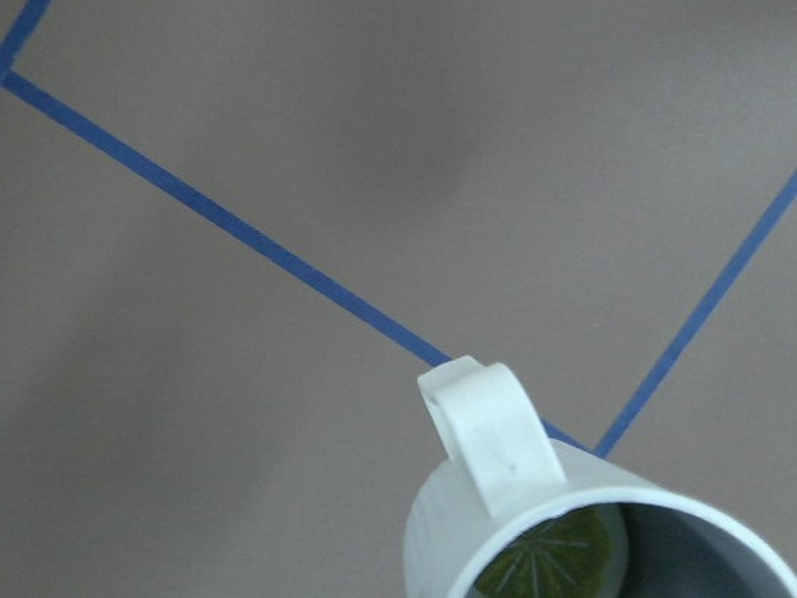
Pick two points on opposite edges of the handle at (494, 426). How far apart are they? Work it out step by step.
Physical size ≈ 2.3 cm
Endpoints: (446, 450), (533, 408)
Apparent size = √((533 - 446)² + (450 - 408)²) = 97 px
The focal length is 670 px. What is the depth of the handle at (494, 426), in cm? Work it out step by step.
Distance = focal length · physical size / apparent size = 670 · 2.3 / 97 = 15.9 cm
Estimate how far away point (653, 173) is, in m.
0.38
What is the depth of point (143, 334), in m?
0.37
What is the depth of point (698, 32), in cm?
36.9
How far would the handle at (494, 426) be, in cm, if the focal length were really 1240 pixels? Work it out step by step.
Distance = focal length · physical size / apparent size = 1240 · 2.3 / 97 = 29.4 cm
